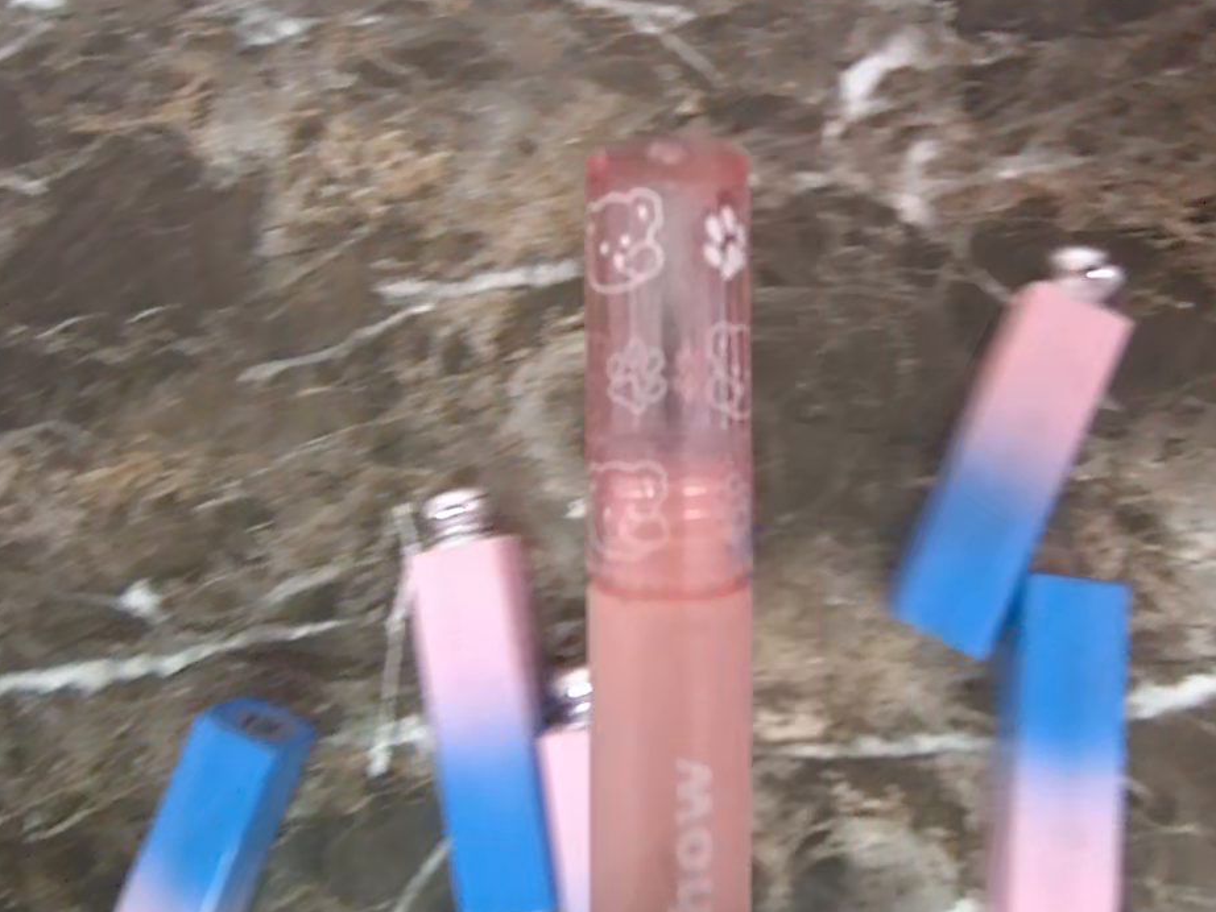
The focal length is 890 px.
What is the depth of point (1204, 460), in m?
0.190
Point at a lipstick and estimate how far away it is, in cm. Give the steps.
Location: (646, 625)
Opposite edges: (591, 663), (751, 661)
Size in the image = sqrt((751 - 591)^2 + (663 - 661)^2) = 160 px
Physical size ≈ 1.5 cm
Depth = focal length * physical size / size in the image = 890 * 1.5 / 160 = 8.3 cm
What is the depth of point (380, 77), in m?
0.215
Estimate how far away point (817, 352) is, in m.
0.200
